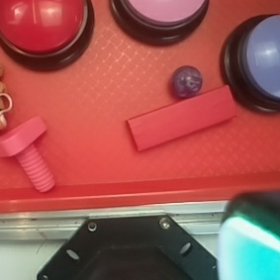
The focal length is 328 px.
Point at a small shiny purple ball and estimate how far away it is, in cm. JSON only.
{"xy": [187, 81], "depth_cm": 26.2}
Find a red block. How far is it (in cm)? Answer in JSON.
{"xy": [183, 118], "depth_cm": 27.3}
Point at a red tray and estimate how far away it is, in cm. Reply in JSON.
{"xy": [99, 184], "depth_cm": 28.3}
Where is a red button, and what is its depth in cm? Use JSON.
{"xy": [42, 10], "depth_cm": 25.0}
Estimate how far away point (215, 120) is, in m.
0.274
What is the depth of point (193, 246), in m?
0.267
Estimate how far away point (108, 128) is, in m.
0.284
